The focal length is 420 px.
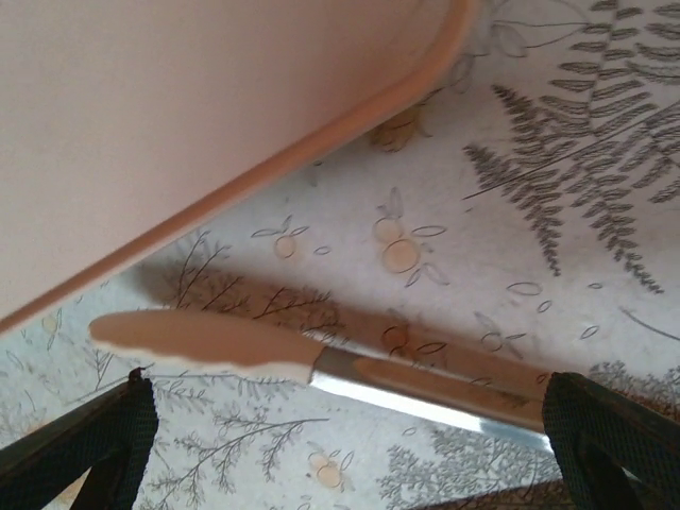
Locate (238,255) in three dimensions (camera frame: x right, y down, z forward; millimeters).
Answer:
(-40, -1, 160)

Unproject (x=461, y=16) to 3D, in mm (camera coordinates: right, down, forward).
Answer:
(33, -66, 111)

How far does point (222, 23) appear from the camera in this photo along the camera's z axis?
0.143 metres

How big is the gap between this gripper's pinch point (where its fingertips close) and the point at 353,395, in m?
0.037

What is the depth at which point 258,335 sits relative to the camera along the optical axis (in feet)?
0.466

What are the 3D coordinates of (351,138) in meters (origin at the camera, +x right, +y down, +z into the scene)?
(0.003, -0.038, 0.131)

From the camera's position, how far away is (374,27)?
0.130 metres

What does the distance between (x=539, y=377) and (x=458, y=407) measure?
0.033m

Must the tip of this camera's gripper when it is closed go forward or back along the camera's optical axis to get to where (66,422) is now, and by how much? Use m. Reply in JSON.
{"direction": "back", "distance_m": 0.024}

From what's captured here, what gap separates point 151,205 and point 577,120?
152 millimetres

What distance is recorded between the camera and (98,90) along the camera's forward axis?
162 millimetres

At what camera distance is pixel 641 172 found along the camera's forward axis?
0.117 meters

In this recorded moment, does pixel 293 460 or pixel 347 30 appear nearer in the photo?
pixel 347 30

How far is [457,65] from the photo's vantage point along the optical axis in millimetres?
126

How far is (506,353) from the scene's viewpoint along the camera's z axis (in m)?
0.137

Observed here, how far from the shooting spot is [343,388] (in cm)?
13.1

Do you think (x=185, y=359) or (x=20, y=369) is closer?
(x=185, y=359)

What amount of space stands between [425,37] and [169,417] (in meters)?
0.183

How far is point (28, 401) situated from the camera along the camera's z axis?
21.0cm

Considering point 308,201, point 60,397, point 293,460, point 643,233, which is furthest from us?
point 60,397

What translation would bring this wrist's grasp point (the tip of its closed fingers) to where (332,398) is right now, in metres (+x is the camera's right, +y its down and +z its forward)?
(-0.006, 0.022, 0.063)

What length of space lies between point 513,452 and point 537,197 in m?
0.088

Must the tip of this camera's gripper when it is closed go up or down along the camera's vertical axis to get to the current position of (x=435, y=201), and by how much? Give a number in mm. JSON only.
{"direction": "up", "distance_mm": 51}

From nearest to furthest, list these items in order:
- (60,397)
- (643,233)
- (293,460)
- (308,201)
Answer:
(643,233) < (308,201) < (293,460) < (60,397)

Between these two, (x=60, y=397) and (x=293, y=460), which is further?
(x=60, y=397)

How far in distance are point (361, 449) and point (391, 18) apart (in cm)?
15.2

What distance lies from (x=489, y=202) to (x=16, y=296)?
215mm
